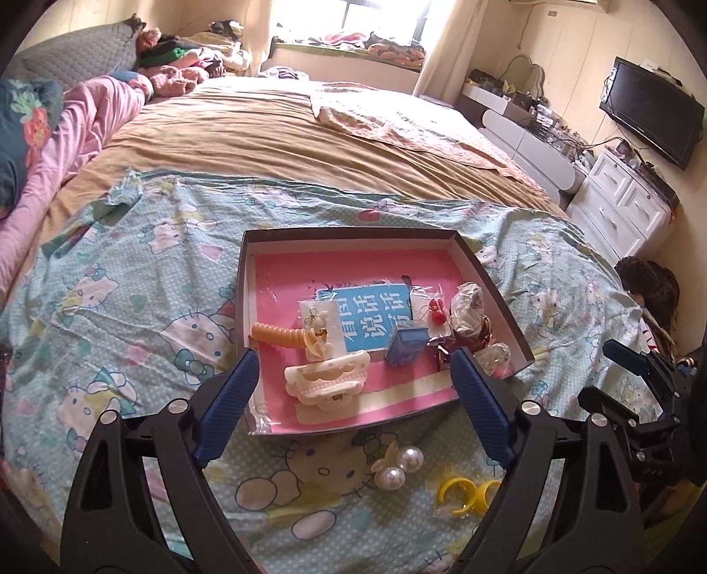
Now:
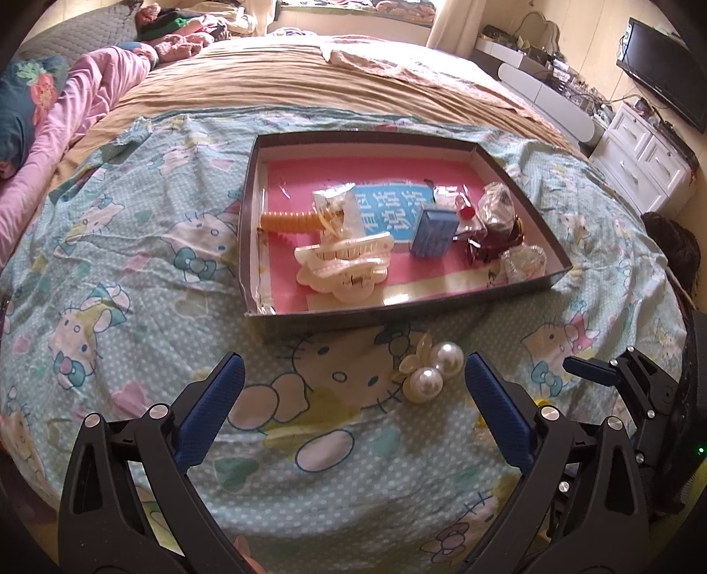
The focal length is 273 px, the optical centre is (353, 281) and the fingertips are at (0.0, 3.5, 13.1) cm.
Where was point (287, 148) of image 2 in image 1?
[274, 243]
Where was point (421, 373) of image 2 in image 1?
[388, 471]
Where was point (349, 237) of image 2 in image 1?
[331, 355]
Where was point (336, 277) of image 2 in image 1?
[320, 397]
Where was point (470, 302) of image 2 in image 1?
[434, 409]
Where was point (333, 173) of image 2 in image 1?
[317, 272]
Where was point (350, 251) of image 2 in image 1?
[332, 371]
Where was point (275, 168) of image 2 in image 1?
[263, 263]
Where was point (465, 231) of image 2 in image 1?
[436, 338]
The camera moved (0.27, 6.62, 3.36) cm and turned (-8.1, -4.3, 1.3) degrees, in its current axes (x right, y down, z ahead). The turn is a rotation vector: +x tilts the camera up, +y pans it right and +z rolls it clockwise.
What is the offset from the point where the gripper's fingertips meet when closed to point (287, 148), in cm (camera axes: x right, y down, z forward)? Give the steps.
Same point in image 1: (274, 243)
Lens distortion: too large to triangulate
Depth by eye ≈ 28.4 cm
Right of the camera ≈ -7.7 cm
Down from the camera ≈ -15.5 cm
From the fingertips = (right, down, depth) - fingertips = (-7.7, -15.5, 28.4) - (0.0, 3.5, 13.1) = (-7.7, -19.0, 15.3) cm
Between the fingers? no
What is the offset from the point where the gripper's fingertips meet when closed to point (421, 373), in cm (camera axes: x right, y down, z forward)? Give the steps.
Same point in image 1: (388, 471)
Lens distortion: too large to triangulate
Depth by eye ≈ 15.7 cm
Right of the camera ≈ 4.2 cm
Down from the camera ≈ 5.6 cm
From the fingertips = (right, down, depth) - fingertips = (4.2, 5.6, 15.7) - (0.0, 3.5, 13.1) = (4.2, 2.1, 2.6) cm
Between the fingers? no
